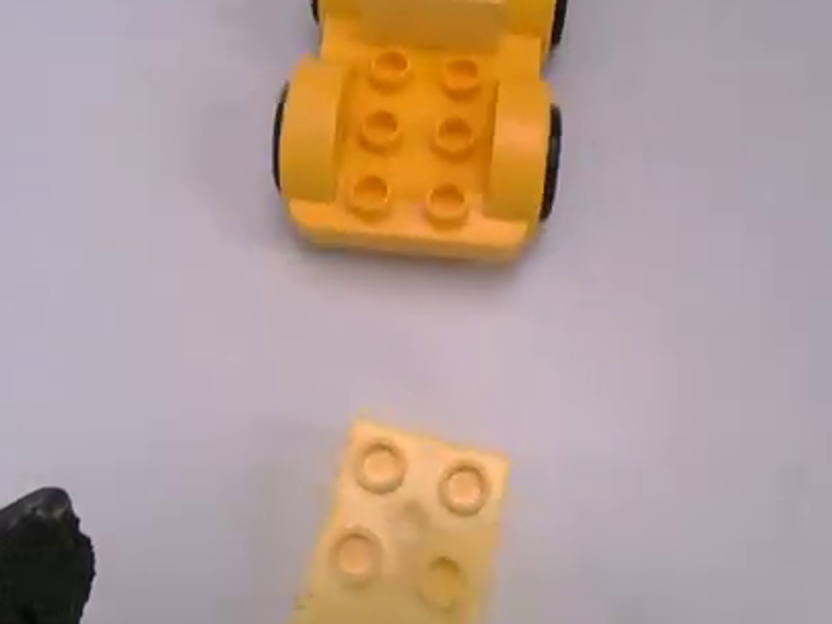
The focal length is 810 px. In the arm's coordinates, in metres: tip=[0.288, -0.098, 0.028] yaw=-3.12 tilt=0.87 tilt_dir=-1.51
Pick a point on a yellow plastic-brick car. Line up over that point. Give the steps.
Yellow plastic-brick car: at (414, 143)
Spot straight below the gripper: (479, 555)
Offset right in the image ≈ -0.012 m
Offset up in the image ≈ 0.083 m
Image right, in the arm's axes = (cos(yaw), sin(yaw)) = (cos(-3.12), sin(-3.12)) = (-1.000, -0.022)
Image up, in the arm's axes = (-sin(yaw), cos(yaw)) = (0.022, -1.000)
Move = offset right × image right + offset up × image up = -0.012 × (-1.000, -0.022) + 0.083 × (0.022, -1.000) = (0.014, -0.083) m
New position = tip + move = (0.288, -0.098) + (0.014, -0.083) = (0.302, -0.181) m
Length of the move = √(0.014² + (-0.083)²) = 0.084 m
Already lined up (within 0.02 m)? 0.084 ≥ 0.02, so no
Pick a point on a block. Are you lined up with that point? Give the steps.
Block: at (400, 573)
Spot straight below the gripper: (479, 555)
Offset right in the image ≈ -0.014 m
Offset up in the image ≈ -0.004 m
Image right, in the arm's axes = (cos(yaw), sin(yaw)) = (cos(-3.12), sin(-3.12)) = (-1.000, -0.022)
Image up, in the arm's axes = (-sin(yaw), cos(yaw)) = (0.022, -1.000)
Move = offset right × image right + offset up × image up = -0.014 × (-1.000, -0.022) + (-0.004) × (0.022, -1.000) = (0.014, 0.004) m
New position = tip + move = (0.288, -0.098) + (0.014, 0.004) = (0.302, -0.094) m
Length of the move = √(0.014² + 0.004²) = 0.015 m
Lined up (within 0.02 m)? 0.015 < 0.02, so yes
